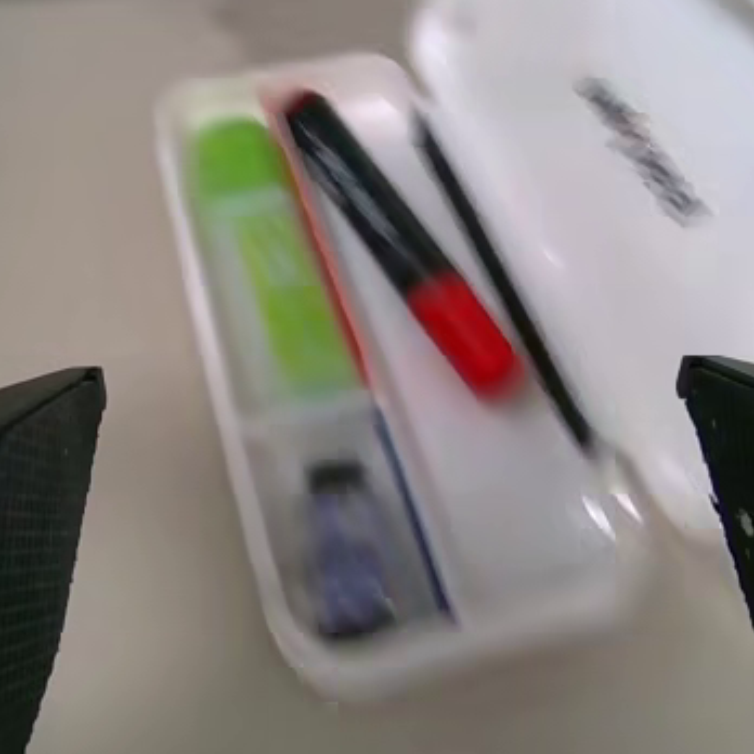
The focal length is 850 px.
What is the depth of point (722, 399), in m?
0.093
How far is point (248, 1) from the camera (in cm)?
36.1
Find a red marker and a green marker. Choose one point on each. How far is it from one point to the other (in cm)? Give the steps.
Red marker: at (432, 287), depth ≈ 25.4 cm
Green marker: at (267, 282), depth ≈ 25.5 cm
Gap in the image plane ≈ 4.9 cm
Depth gap = 25.5 - 25.4 = 0.1 cm
Straight-line distance = √(gap in the image plane² + depth gap²) = √(4.9² + 0.1²) = 4.9 cm
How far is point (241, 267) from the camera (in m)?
0.271
